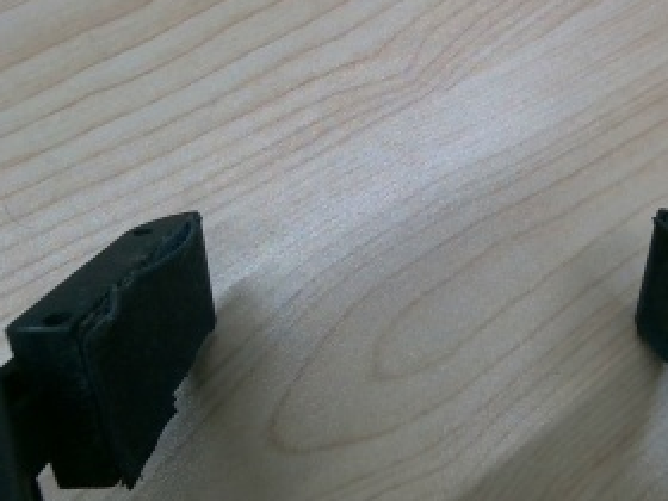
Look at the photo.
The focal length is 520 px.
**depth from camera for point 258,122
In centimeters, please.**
12.0

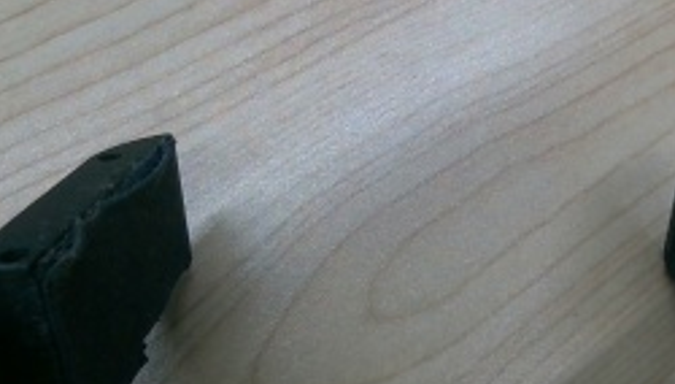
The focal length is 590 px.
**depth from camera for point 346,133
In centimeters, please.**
10.9

